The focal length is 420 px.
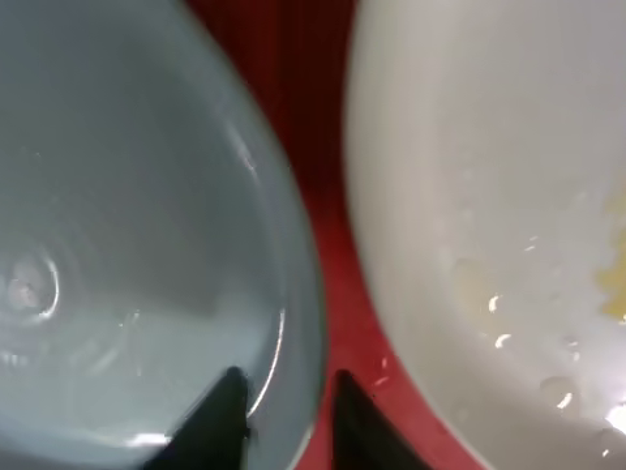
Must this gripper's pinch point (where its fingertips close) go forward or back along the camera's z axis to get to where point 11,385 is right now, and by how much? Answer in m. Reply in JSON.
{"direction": "forward", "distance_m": 0.031}

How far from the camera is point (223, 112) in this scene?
0.091m

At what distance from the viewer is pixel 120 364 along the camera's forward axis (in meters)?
0.118

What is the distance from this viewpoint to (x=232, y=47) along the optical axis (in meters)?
0.091

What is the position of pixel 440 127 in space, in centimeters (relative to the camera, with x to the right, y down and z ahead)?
(2.6, -2.2, 8.8)

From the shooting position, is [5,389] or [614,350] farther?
[5,389]

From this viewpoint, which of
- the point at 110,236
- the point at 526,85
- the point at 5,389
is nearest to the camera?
the point at 526,85

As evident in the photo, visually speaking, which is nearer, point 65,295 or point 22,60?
point 22,60

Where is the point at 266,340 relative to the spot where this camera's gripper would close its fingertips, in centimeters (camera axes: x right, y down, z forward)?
(-0.6, -0.8, 1.4)

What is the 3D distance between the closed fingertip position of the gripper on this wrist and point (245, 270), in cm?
2.9

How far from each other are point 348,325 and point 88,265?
0.234ft

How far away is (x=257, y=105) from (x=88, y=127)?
41mm

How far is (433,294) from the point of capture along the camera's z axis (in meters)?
0.099

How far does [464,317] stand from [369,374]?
0.032m

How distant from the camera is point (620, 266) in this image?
0.092 metres

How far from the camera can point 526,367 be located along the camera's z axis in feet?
0.339

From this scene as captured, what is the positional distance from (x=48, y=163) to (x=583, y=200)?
0.122 meters

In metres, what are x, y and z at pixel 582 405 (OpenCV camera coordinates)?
(0.064, 0.041, 0.105)

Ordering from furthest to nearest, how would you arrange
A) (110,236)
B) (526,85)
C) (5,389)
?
(5,389)
(110,236)
(526,85)

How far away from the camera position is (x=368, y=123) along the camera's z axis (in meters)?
0.090

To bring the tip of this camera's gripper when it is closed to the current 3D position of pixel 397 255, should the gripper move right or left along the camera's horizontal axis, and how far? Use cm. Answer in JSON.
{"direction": "right", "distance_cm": 2.5}

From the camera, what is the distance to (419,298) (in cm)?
10.0

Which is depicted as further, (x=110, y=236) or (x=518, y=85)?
(x=110, y=236)

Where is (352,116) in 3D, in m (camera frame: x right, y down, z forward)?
(0.008, -0.025, 0.091)

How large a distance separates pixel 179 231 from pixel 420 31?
0.069m

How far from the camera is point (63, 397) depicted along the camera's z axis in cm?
12.5

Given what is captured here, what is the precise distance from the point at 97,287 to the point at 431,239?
0.087 meters
